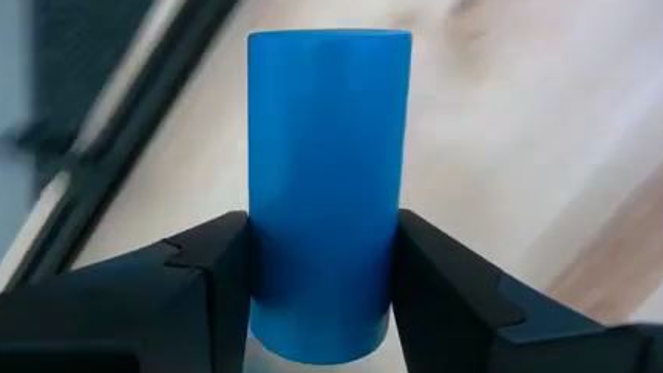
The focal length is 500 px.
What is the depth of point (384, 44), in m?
0.082
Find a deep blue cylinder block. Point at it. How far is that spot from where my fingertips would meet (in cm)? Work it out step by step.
Where the fingertips would meet: at (314, 238), depth ≈ 11.0 cm
Deep blue cylinder block: at (328, 184), depth ≈ 8.6 cm
Ahead = object depth - fingertip depth = 8.6 - 11.0 = -2.4 cm
Right of the fingertips ≈ 0.0 cm
Down from the fingertips ≈ -1.3 cm
Distance = sqrt(ahead^2 + right^2 + down^2) = sqrt((-2.4)^2 + 0.0^2 + (-1.3)^2) = 2.7 cm
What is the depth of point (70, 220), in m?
0.281
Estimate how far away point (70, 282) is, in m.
0.062
